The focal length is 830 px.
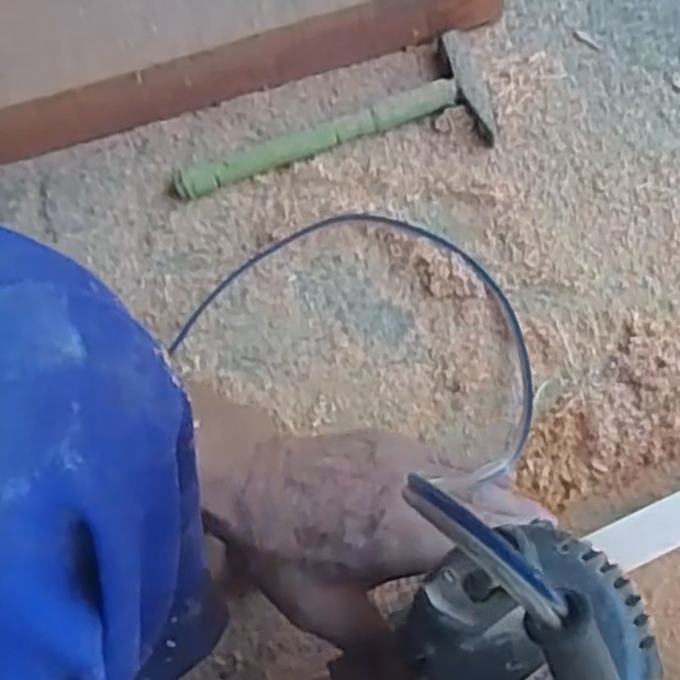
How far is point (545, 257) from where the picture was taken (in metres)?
0.59

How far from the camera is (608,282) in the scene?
580mm

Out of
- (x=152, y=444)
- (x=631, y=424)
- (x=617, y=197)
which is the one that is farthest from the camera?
(x=617, y=197)

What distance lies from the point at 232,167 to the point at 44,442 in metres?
0.47

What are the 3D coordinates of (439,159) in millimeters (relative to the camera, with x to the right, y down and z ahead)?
(78, -133, 632)

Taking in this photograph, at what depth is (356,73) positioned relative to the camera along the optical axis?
2.189ft

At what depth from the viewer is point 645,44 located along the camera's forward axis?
641 millimetres

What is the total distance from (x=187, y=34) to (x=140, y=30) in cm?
3.2

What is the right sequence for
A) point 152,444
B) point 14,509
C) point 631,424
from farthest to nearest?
point 631,424, point 152,444, point 14,509

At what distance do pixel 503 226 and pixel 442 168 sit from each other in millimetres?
66

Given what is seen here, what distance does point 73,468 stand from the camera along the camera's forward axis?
19.3 cm

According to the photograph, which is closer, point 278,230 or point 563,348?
point 563,348

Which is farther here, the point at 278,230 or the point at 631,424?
the point at 278,230

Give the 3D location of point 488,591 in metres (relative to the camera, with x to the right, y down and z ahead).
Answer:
(0.043, 0.073, 0.232)

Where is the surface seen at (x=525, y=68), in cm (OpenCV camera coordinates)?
(14.5, -20.5, 64.3)

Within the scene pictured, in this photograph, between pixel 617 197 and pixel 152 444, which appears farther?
pixel 617 197

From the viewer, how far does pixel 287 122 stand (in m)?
0.66

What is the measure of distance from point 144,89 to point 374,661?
447 mm

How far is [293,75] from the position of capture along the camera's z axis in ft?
2.17

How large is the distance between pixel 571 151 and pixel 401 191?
13.1cm

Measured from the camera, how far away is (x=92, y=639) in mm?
222

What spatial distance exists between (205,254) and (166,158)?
0.09 metres

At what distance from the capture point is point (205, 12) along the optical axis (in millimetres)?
626
